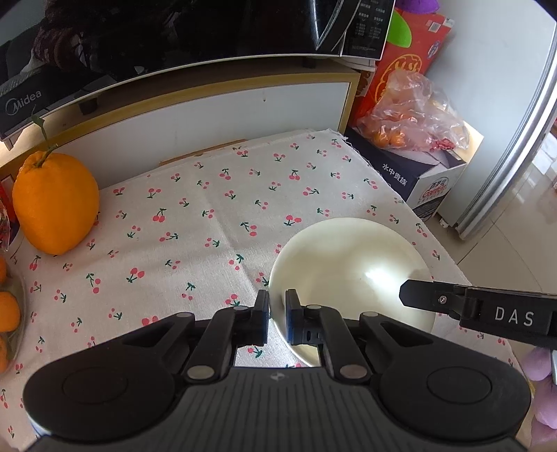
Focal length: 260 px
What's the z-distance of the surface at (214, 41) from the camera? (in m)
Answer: Roughly 0.180 meters.
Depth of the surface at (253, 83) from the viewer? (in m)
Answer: Roughly 0.276 meters.
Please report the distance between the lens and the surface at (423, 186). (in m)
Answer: Roughly 0.478 meters.
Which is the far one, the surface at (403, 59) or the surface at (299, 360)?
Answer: The surface at (403, 59).
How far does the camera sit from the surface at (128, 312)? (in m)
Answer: Roughly 0.175 meters.
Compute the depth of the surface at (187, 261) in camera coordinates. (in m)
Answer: Roughly 0.209 meters.
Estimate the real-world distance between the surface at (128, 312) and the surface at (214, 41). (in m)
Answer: Roughly 0.243 meters.
